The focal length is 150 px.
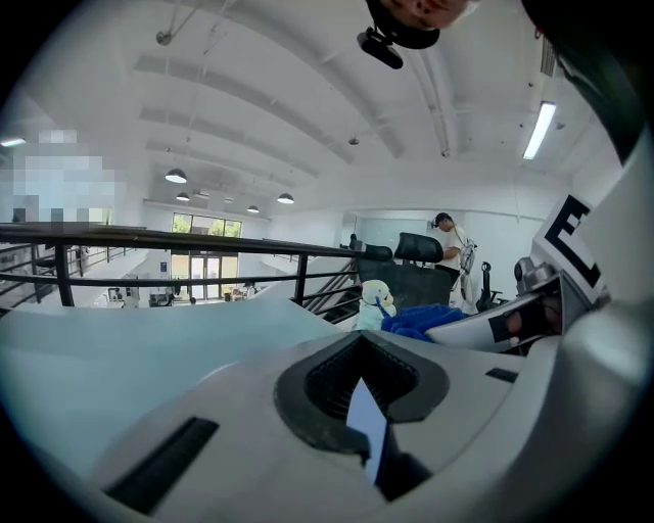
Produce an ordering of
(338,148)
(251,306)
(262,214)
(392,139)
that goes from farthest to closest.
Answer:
(262,214) → (338,148) → (392,139) → (251,306)

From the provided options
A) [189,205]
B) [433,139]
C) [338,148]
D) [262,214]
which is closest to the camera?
[433,139]

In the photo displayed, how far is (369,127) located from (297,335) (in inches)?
151.14

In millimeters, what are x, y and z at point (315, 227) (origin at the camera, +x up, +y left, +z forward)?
(1042, 276, 5465)

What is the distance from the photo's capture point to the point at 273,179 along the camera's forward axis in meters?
5.11

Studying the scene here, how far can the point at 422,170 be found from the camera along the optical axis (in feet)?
9.93

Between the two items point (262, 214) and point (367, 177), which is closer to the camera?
point (367, 177)

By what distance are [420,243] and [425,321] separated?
0.95 m

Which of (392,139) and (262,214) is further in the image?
(262,214)

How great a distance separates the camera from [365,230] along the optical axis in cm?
526.2

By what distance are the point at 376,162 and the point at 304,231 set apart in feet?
11.23

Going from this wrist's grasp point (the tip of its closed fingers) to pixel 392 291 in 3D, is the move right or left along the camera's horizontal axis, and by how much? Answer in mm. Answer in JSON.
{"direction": "right", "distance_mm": 427}

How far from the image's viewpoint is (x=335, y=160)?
4181 mm

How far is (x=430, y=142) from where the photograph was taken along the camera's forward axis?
8.184ft

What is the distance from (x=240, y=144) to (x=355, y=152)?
10.068 ft

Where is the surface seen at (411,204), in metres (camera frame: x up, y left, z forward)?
(1.226, -2.108, 3.273)

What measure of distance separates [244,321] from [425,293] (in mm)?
982

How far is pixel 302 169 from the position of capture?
15.048 feet

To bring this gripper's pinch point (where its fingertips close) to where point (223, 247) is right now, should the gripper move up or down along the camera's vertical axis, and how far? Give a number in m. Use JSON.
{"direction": "up", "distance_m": 0.096}

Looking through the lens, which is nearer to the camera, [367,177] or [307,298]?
[307,298]

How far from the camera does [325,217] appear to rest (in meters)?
5.28

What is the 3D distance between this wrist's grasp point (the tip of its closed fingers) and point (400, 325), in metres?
0.08

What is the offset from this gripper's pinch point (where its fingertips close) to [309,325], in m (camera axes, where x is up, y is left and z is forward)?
(-0.198, 0.058, 0.417)

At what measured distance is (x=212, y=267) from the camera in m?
5.11

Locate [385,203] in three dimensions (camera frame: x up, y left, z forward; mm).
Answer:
(1361, -1630, 3711)

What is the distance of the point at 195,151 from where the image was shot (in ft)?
9.99

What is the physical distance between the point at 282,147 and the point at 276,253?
13.766ft
